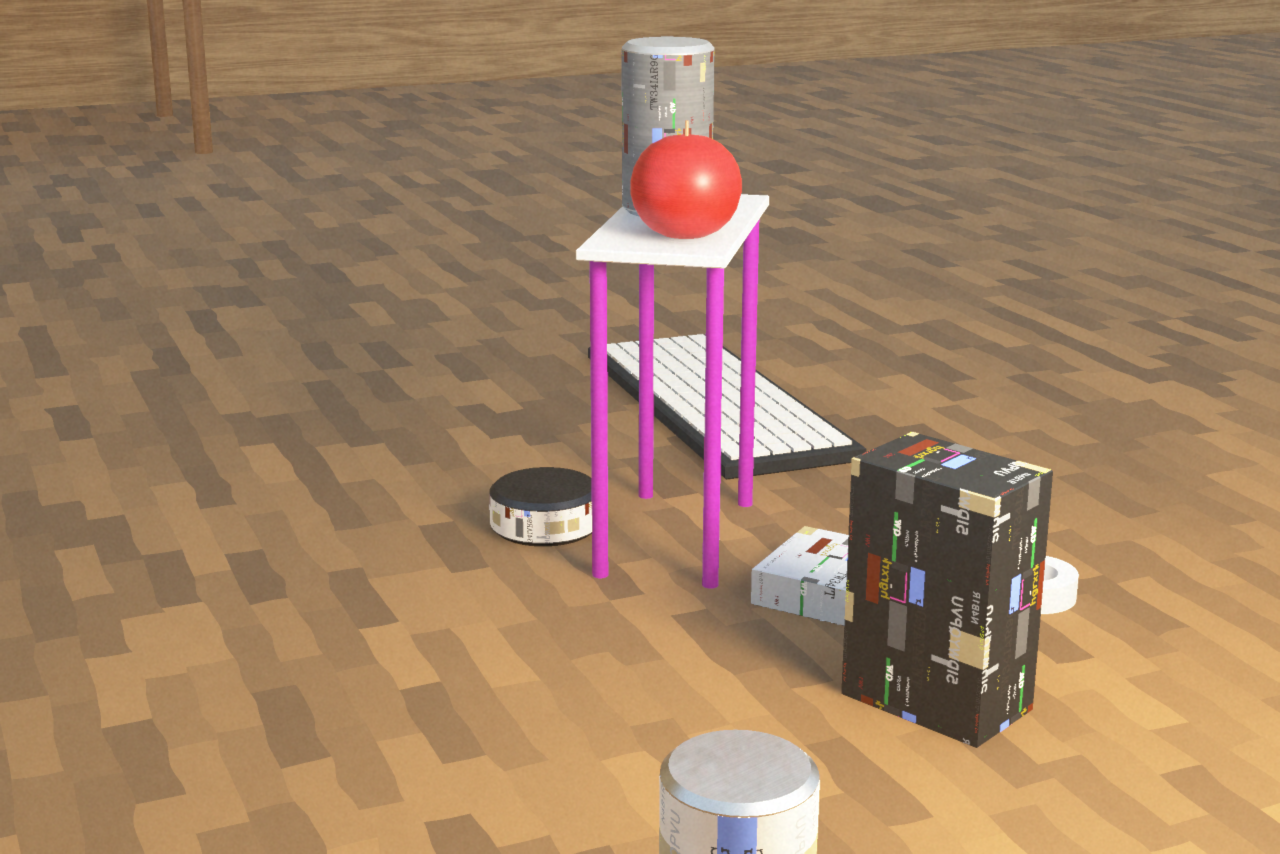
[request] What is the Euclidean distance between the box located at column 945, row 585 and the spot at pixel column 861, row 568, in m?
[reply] 0.06 m
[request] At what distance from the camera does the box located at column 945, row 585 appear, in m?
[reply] Its depth is about 1.03 m.
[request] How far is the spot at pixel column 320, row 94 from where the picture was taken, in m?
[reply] Roughly 3.37 m.
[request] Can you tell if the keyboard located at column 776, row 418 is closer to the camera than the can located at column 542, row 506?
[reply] no
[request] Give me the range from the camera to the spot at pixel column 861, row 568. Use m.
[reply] The depth is 1.07 m.
